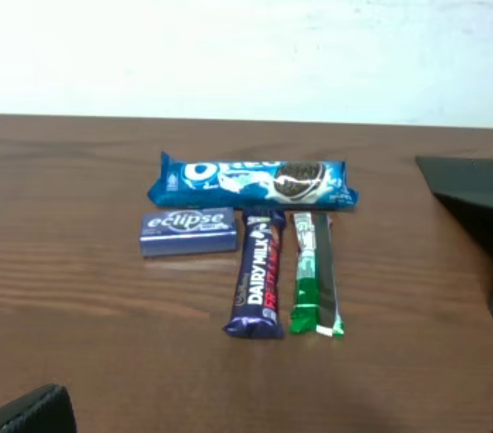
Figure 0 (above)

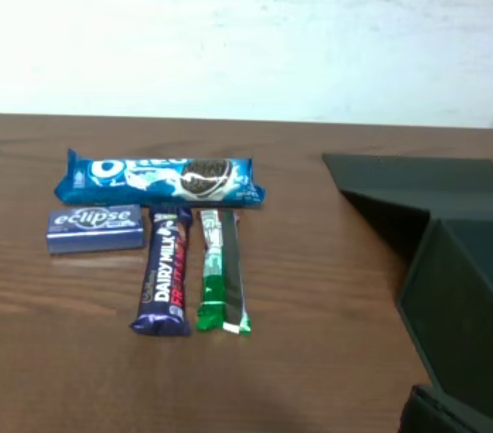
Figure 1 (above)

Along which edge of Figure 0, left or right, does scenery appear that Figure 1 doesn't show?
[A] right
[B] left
B
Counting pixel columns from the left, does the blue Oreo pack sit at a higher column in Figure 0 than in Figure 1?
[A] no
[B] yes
B
